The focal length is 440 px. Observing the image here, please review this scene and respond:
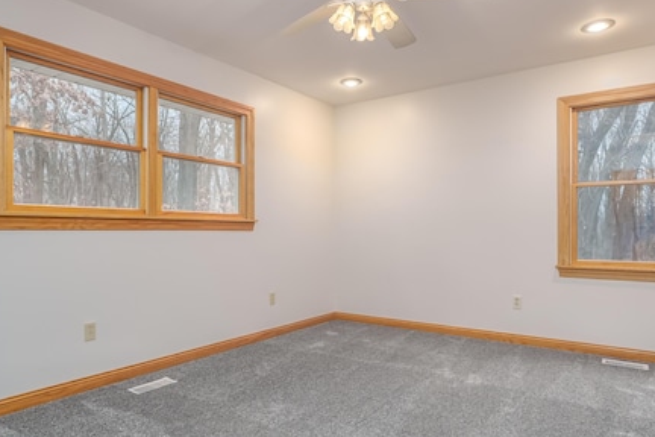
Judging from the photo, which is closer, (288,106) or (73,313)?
(73,313)

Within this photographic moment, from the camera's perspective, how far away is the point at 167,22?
117 inches

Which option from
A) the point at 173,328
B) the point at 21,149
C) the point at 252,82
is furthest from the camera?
the point at 252,82

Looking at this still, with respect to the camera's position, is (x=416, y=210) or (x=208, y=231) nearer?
(x=208, y=231)

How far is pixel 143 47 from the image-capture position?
3129 millimetres

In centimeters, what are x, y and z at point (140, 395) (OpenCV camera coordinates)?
(-114, 108, 263)

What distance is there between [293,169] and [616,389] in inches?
124

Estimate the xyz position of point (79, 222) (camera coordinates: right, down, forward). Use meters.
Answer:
(-1.55, 0.03, 2.73)

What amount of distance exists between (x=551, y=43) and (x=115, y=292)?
11.7 feet

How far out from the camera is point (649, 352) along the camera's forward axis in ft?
10.6

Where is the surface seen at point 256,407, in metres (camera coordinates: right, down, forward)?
(-0.40, 1.07, 2.44)

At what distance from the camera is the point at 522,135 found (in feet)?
12.5

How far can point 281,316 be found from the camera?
4202 millimetres

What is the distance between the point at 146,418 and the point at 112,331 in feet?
2.64

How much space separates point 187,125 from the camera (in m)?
3.51

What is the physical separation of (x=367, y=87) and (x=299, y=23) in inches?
77.2

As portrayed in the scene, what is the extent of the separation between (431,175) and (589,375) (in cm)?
215

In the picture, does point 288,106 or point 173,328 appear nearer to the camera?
point 173,328

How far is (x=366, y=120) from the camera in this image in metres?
4.73

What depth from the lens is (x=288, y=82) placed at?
4.17m

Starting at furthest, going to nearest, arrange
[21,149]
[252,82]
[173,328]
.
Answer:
[252,82] → [173,328] → [21,149]

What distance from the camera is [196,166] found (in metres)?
3.56

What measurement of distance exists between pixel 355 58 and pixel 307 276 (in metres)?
2.19
